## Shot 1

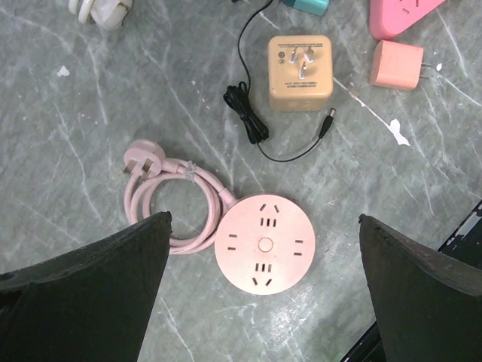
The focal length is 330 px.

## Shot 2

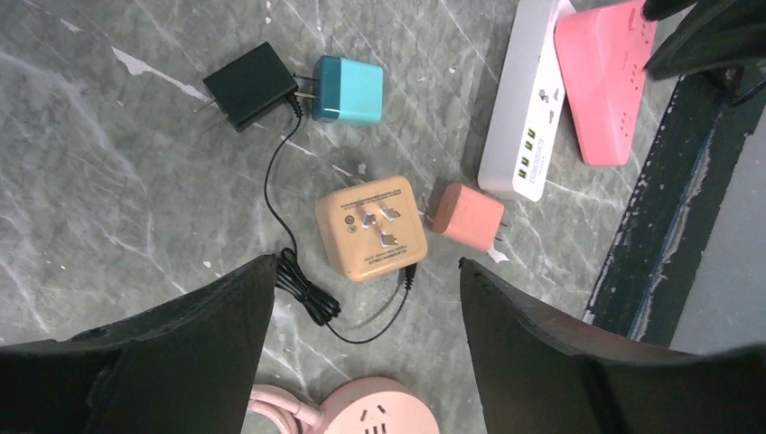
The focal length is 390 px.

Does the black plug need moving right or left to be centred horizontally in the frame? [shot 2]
right
